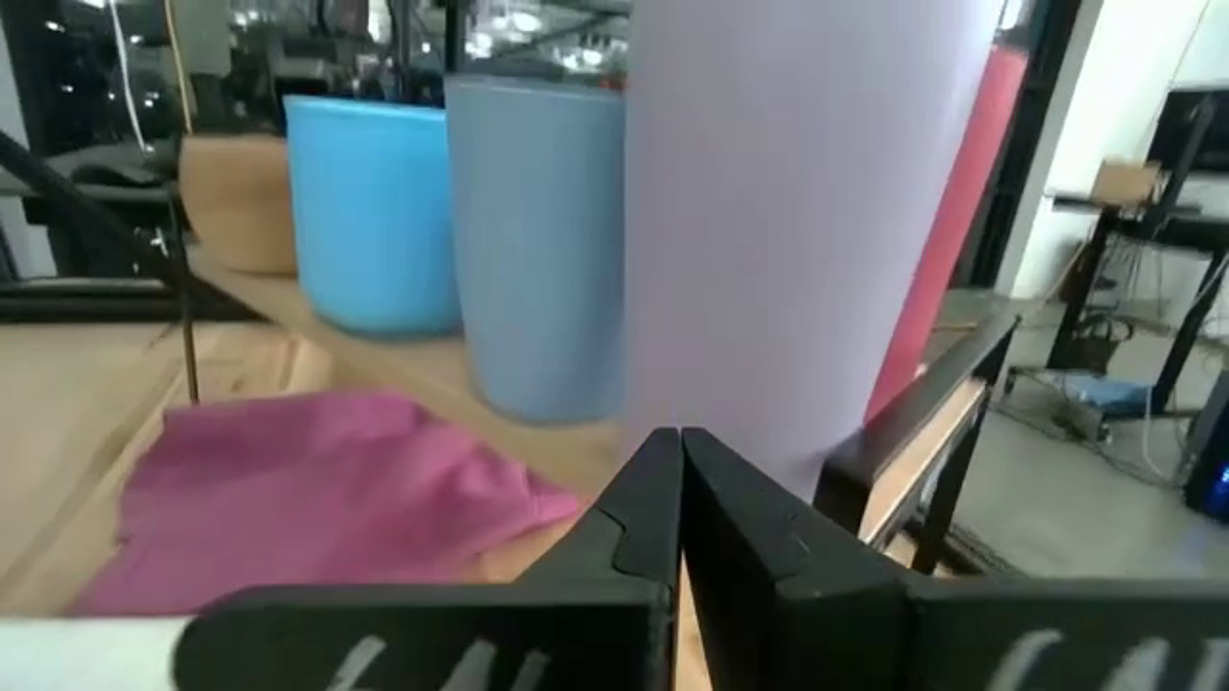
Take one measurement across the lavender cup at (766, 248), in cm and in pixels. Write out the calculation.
Real size ≈ 6.7 cm
Endpoints: (626, 247), (922, 250)
Apparent size = sqrt((922 - 626)^2 + (250 - 247)^2) = 296 px
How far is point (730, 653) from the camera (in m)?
0.074
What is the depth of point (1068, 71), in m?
4.000
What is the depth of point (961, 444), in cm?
28.9
